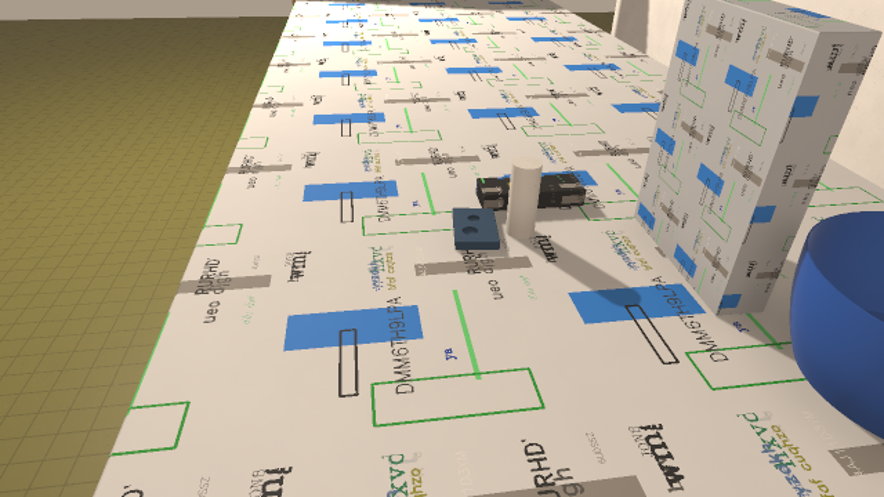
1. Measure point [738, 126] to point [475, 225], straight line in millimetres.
223
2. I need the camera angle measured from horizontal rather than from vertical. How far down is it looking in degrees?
33
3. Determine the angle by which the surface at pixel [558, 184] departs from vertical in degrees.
89
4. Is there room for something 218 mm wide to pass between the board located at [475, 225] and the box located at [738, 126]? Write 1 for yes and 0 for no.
0
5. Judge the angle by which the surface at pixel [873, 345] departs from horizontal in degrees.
86
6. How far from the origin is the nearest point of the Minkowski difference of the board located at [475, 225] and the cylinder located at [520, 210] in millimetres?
9
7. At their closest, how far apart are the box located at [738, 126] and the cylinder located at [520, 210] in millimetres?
104
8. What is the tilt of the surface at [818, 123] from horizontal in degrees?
90
